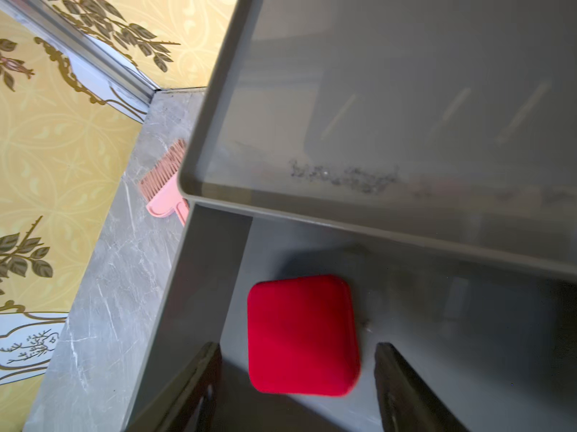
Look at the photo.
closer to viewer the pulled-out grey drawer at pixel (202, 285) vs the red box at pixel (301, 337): The red box
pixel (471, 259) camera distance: 2.8 inches
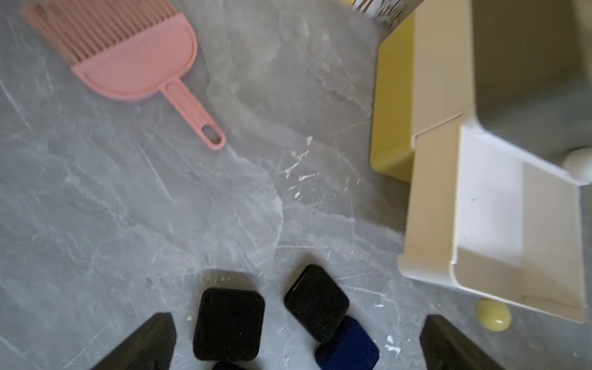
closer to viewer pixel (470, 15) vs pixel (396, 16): Pixel (470, 15)
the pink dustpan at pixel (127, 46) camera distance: 10.0 inches
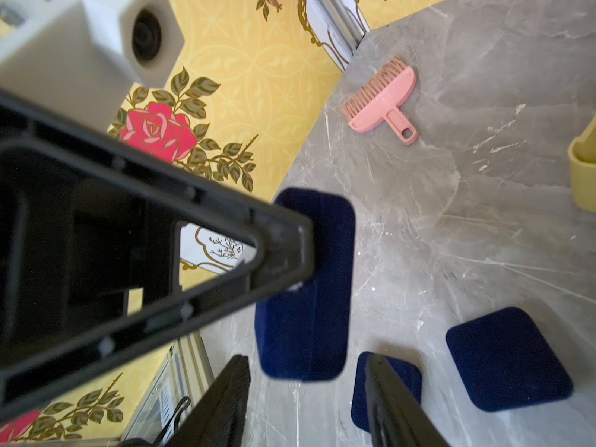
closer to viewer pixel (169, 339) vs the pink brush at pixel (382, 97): Pixel (169, 339)
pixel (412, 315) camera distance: 9.4 inches
